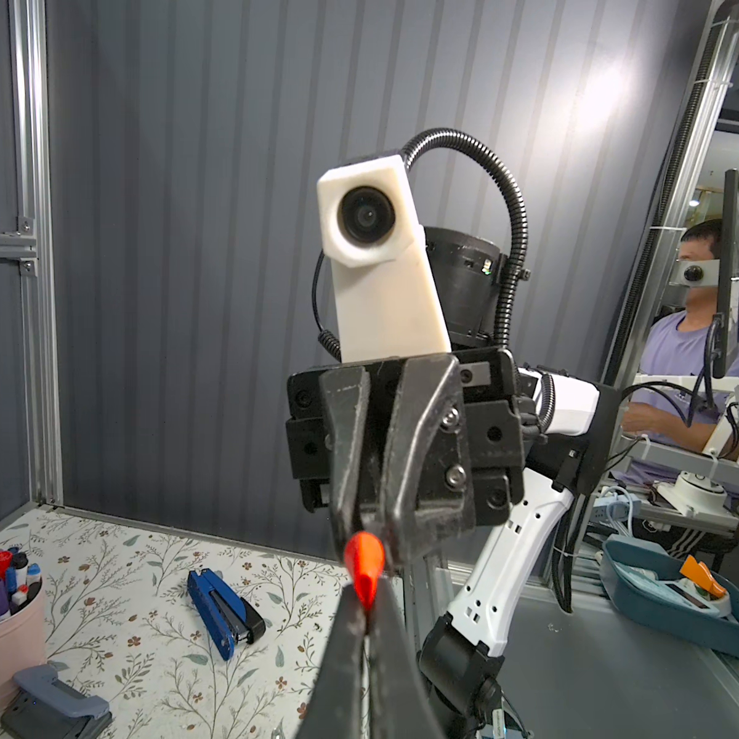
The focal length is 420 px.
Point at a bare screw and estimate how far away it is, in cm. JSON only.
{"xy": [453, 475], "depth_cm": 14.0}
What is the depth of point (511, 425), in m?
0.180
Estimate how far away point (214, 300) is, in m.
0.733
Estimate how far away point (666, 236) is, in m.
0.631
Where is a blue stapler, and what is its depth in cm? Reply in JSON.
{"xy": [231, 619], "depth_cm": 59.7}
